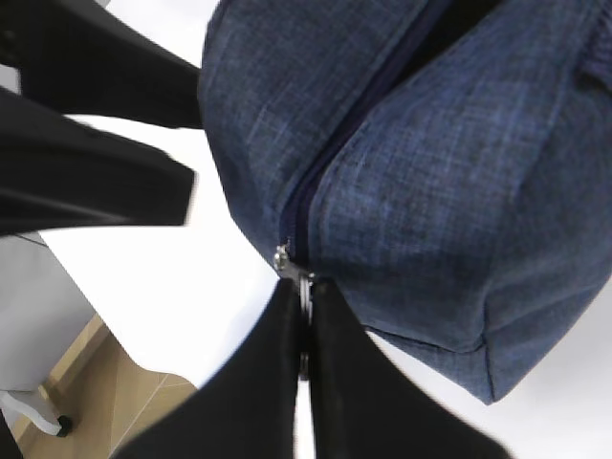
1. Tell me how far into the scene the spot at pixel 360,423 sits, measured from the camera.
About 6.2 cm
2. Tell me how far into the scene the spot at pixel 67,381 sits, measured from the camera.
About 138.0 cm
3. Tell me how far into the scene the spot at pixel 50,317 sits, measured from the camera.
About 128.9 cm
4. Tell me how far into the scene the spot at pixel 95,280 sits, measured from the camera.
About 45.6 cm
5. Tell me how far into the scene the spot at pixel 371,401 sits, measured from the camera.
About 6.8 cm
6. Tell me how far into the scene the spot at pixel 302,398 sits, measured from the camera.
About 30.7 cm
